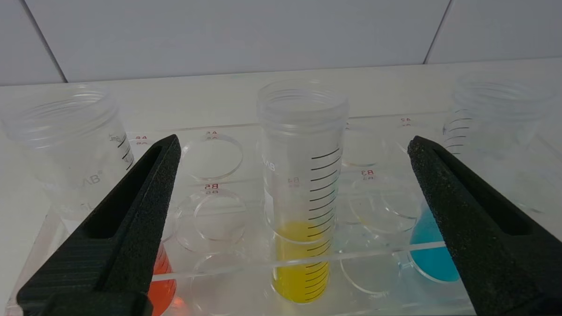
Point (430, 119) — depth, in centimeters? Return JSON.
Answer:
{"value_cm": 28.8}
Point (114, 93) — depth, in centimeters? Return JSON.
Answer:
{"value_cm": 29.9}
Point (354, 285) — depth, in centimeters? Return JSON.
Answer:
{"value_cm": 18.1}
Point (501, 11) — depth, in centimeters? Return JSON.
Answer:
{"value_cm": 30.9}
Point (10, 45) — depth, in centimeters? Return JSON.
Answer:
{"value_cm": 27.4}
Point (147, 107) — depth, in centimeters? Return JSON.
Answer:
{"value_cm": 28.8}
